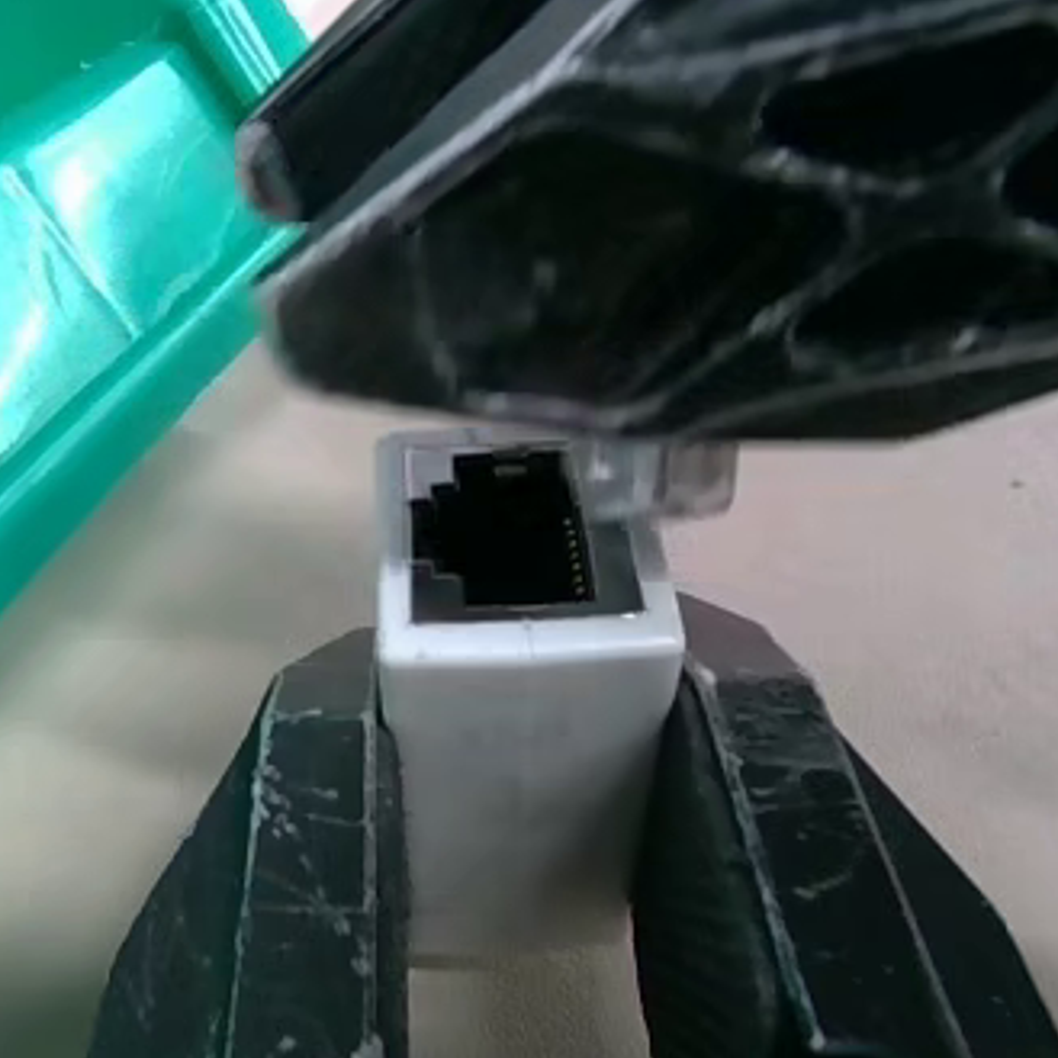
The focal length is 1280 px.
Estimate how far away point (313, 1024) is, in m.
0.059
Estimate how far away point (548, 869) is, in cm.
8.5
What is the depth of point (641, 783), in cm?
8.0
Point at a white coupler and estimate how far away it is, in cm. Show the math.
Location: (525, 683)
Edges: (384, 694), (673, 694)
Size in pixels = 673 - 384 = 289 px
Actual size ≈ 1.7 cm
Depth = focal length * actual size / size in pixels = 1280 * 1.7 / 289 = 7.5 cm
